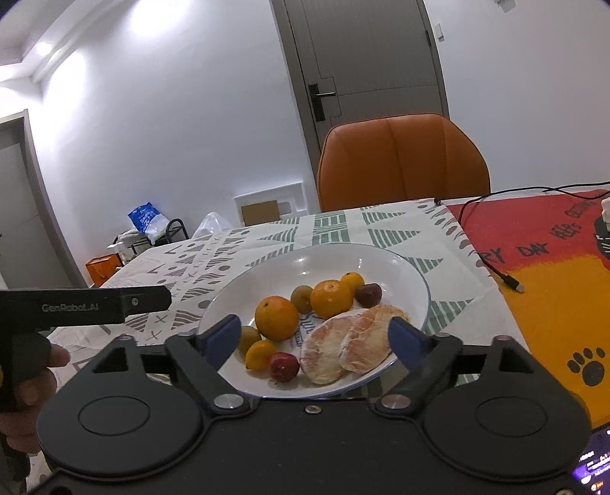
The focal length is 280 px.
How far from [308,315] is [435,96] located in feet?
5.466

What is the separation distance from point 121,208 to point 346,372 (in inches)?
94.03

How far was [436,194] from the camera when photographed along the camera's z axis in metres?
0.736

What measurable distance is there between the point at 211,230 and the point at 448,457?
5.872ft

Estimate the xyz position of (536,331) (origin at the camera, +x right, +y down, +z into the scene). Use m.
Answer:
(0.198, 0.071, 0.187)

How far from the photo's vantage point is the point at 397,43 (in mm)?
1282

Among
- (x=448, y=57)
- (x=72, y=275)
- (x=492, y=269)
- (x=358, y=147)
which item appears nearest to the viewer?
(x=492, y=269)

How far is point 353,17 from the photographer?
4.041 feet

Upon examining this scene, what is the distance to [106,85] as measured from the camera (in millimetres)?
1464

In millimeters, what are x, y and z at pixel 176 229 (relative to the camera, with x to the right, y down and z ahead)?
(-978, -159, 1868)

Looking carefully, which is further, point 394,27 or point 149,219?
point 149,219

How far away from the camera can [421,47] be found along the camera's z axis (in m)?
1.271

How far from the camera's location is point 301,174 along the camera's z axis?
1714mm

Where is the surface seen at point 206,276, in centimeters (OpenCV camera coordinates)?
(-15.9, 3.7, 40.5)

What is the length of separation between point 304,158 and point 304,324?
5.035 feet

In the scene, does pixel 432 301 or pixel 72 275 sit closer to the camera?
pixel 432 301

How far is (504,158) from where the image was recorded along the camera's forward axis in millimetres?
972

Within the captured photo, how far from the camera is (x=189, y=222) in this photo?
1.923 meters

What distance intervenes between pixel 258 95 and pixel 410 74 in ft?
3.016

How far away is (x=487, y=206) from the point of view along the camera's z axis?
0.436m

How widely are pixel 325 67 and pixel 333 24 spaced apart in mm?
297

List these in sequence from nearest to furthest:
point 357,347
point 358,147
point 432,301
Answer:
1. point 357,347
2. point 432,301
3. point 358,147

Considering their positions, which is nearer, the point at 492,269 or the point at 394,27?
the point at 492,269
